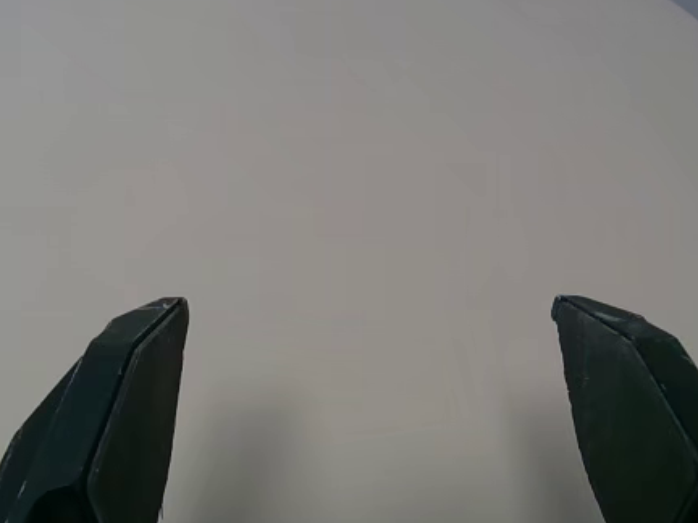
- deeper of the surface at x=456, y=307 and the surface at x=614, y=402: the surface at x=456, y=307
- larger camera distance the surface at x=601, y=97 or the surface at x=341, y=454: the surface at x=601, y=97
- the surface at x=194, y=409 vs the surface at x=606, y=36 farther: the surface at x=606, y=36
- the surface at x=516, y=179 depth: 9.4 inches
